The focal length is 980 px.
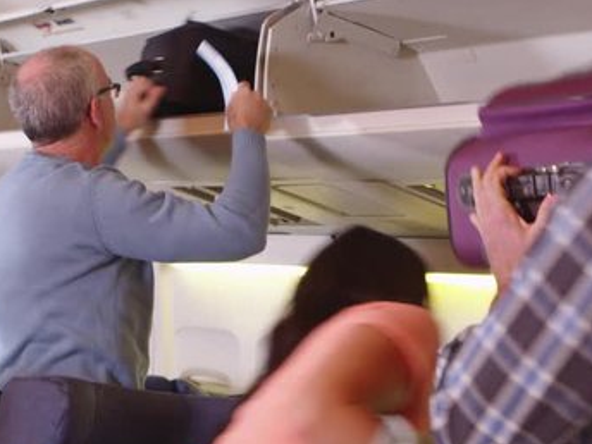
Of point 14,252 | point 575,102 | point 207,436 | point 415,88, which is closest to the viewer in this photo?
point 575,102

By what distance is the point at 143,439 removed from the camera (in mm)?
1520

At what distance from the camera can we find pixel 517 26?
2046 mm

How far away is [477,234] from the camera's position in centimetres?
132

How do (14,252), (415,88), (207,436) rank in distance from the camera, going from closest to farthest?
(207,436), (14,252), (415,88)

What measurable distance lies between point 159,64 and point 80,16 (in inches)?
15.7

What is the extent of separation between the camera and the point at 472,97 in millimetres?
2229

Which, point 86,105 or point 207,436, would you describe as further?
point 86,105

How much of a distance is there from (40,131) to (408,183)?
738mm

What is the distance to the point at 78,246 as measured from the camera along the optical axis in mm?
1845

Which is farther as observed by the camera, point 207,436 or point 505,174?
point 207,436

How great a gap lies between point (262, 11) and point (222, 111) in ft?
0.82

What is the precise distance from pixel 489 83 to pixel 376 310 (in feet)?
4.08

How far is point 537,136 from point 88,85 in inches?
40.5

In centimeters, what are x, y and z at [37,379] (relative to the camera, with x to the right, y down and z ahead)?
(-36, 22, 135)

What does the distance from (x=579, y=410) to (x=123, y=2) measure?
5.52 feet

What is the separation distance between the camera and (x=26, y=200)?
1.88 m

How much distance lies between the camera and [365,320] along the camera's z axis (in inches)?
41.2

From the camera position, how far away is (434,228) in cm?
236

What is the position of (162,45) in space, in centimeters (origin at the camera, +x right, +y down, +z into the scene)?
(-29, -38, 210)

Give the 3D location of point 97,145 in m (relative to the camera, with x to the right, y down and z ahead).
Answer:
(-0.41, -0.16, 2.00)

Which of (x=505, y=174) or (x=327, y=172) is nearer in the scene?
(x=505, y=174)

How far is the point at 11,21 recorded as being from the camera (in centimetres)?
248
